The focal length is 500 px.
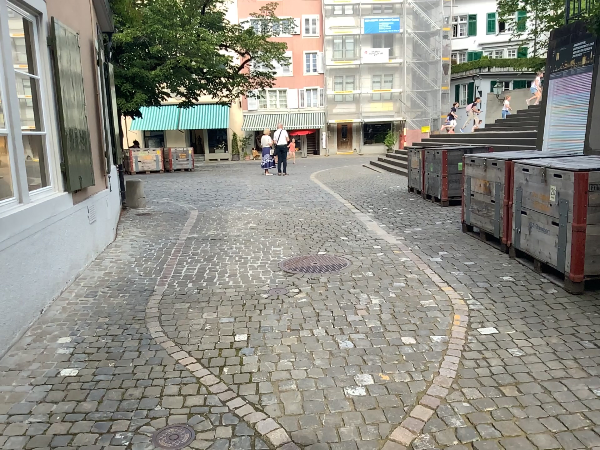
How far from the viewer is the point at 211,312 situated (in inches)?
149

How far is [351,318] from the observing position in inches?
140

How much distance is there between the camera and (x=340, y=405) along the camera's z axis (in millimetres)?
2484

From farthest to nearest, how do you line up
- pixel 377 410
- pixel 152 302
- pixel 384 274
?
pixel 384 274 > pixel 152 302 > pixel 377 410

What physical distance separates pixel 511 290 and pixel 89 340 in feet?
10.4

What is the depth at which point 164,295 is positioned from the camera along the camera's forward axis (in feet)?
13.6

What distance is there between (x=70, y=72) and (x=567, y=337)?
181 inches

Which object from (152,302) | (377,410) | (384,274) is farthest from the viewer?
(384,274)

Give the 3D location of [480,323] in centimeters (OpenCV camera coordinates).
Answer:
(127, 67, 339)

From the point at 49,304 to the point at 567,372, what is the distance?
353 centimetres

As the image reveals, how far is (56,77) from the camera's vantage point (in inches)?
170

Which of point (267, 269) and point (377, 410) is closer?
point (377, 410)

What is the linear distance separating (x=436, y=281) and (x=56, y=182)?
11.2 feet

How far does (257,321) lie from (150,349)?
2.58ft

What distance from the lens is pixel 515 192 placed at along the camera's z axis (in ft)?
15.4

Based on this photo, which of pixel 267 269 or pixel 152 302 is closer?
pixel 152 302

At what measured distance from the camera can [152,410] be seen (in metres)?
2.48

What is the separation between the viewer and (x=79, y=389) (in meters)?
2.67

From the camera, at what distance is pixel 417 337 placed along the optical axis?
323 centimetres

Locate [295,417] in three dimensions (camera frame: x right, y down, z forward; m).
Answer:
(0.00, 0.93, 2.40)

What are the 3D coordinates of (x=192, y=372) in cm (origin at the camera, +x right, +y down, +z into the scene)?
(-59, 85, 286)

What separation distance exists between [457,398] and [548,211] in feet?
7.31
